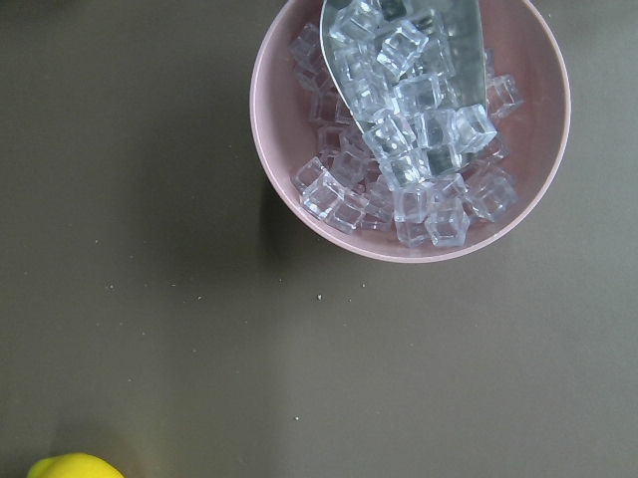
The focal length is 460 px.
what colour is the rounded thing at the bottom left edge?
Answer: Bright yellow
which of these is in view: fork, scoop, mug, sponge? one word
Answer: Scoop
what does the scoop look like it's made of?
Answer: Shiny metal
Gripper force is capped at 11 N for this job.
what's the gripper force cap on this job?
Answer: The gripper force is capped at 11 N.
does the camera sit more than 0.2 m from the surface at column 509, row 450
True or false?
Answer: True.
